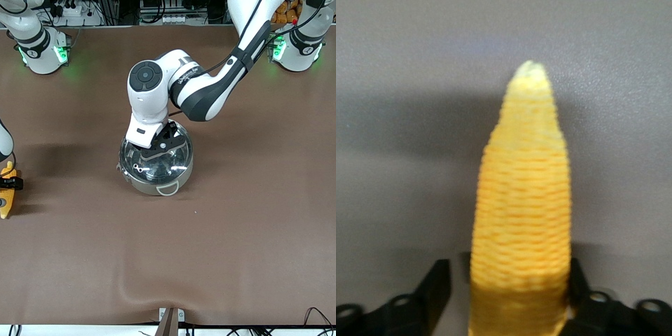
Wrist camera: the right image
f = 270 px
1. what's the in-plane offset to the corn @ (523, 203) from the tool tip's line
Right by 9 mm, up by 52 mm.
